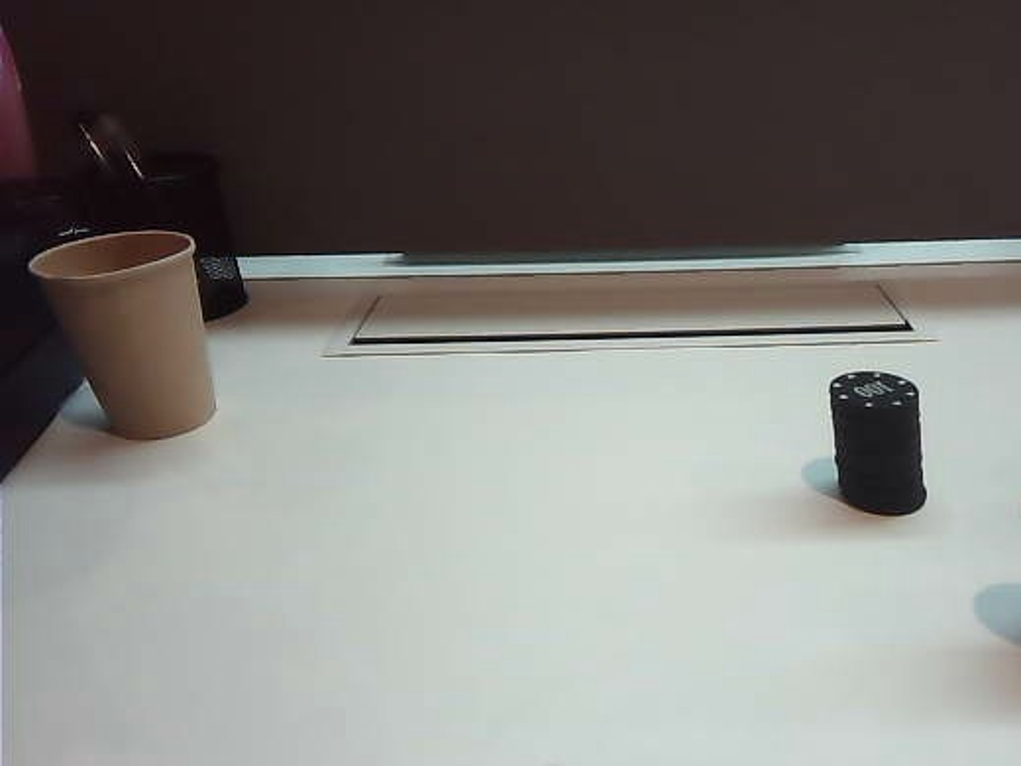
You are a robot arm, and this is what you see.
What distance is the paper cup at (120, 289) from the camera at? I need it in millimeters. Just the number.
435
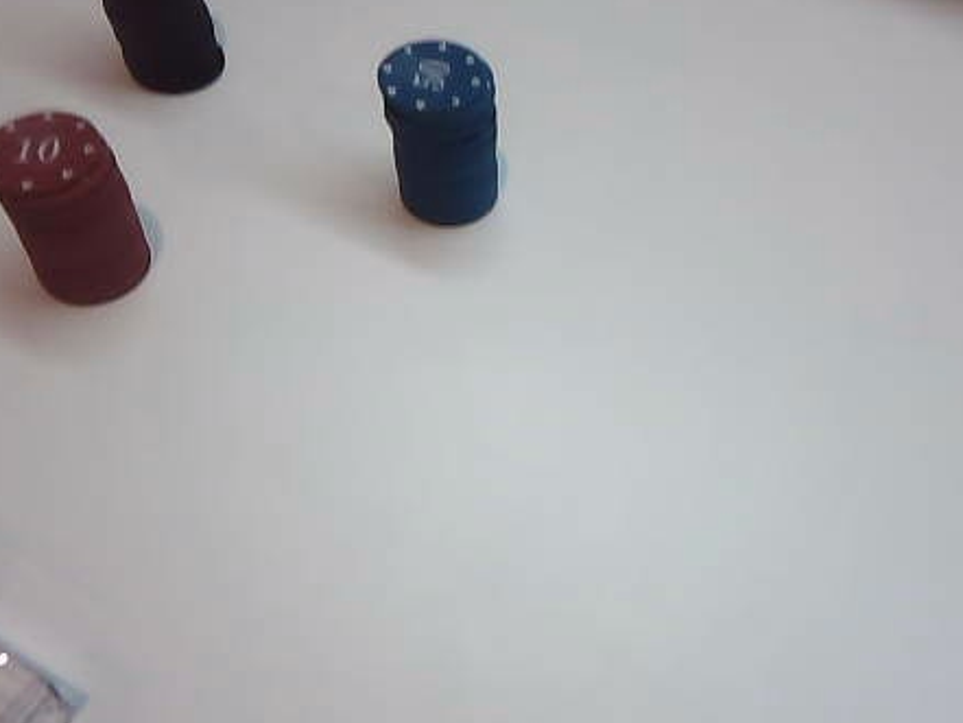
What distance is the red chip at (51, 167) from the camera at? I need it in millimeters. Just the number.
322
